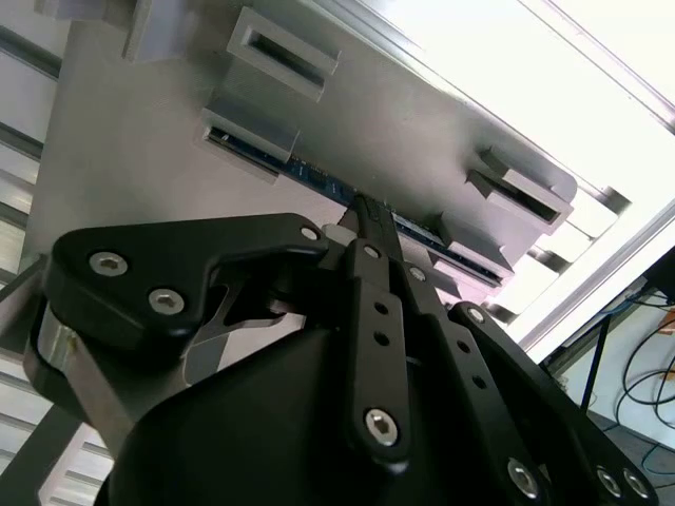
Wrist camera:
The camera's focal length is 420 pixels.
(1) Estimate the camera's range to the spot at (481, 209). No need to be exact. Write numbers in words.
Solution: Nineteen centimetres
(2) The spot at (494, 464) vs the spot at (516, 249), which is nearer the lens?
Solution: The spot at (494, 464)
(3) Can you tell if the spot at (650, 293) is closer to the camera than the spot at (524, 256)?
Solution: Nope
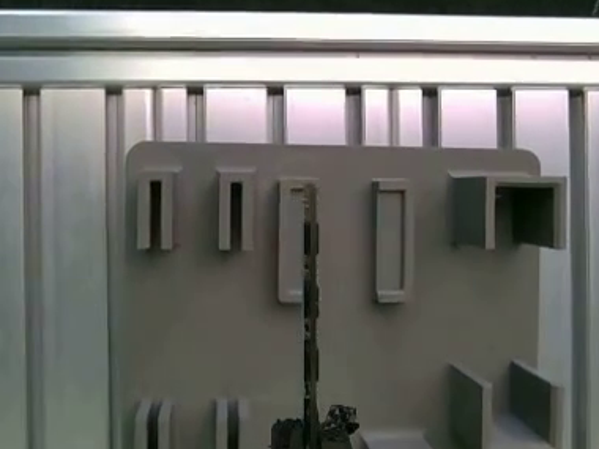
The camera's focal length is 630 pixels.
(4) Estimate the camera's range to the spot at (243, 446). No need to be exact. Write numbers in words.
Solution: Twenty-nine centimetres
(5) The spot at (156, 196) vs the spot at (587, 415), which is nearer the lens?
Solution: The spot at (156, 196)
